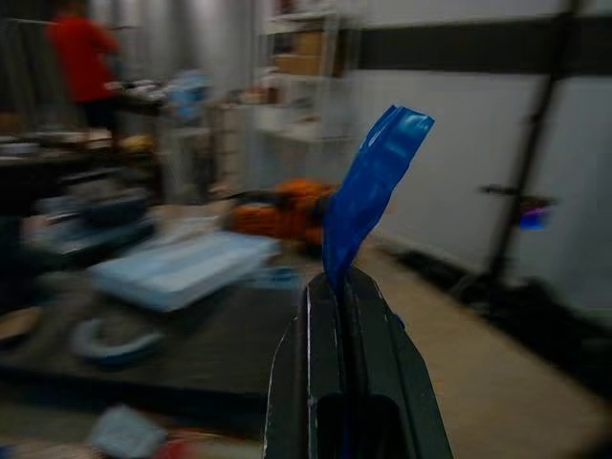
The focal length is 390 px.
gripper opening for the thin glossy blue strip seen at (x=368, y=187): 1.2 cm
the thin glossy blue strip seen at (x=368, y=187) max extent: 4.2 cm
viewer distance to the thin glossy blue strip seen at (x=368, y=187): 8.7 cm
